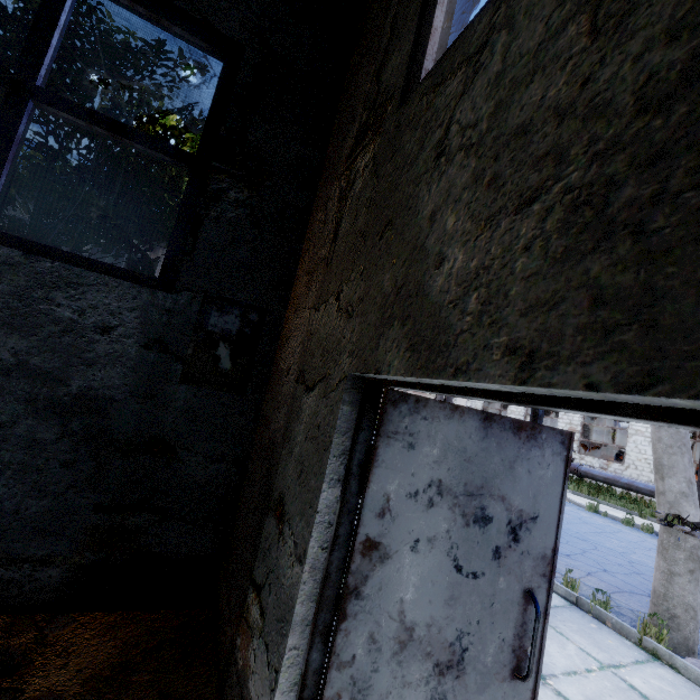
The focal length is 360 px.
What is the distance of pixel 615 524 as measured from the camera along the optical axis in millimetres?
11803

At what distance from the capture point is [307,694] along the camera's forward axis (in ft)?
5.40

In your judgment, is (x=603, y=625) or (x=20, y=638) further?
(x=603, y=625)

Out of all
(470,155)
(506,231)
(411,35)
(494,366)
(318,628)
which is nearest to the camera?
(494,366)

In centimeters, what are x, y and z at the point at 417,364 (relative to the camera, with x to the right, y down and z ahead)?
(24, 5, 127)

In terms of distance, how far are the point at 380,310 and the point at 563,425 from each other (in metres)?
28.3

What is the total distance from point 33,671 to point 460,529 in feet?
9.15

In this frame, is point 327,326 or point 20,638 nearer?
point 327,326

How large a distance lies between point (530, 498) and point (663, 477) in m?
4.53

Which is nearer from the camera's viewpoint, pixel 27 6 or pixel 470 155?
pixel 470 155

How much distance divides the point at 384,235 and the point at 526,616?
2.15 m

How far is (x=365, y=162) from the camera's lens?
95.6 inches

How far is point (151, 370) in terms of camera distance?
9.95 ft

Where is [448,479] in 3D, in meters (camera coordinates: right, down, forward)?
(0.51, 0.67, 1.86)

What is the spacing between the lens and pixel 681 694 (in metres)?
3.62

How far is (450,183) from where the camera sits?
4.53 feet

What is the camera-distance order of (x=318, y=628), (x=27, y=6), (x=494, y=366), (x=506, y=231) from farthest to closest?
(x=27, y=6)
(x=318, y=628)
(x=506, y=231)
(x=494, y=366)

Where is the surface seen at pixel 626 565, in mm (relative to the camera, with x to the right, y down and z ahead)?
(5888, 4571, 7616)

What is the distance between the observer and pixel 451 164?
1.41m

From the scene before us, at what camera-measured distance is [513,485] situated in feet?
6.39

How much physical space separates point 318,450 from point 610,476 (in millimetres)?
21342

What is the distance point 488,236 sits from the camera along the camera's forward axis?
1.10m

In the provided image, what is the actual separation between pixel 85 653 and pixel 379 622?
2209 mm
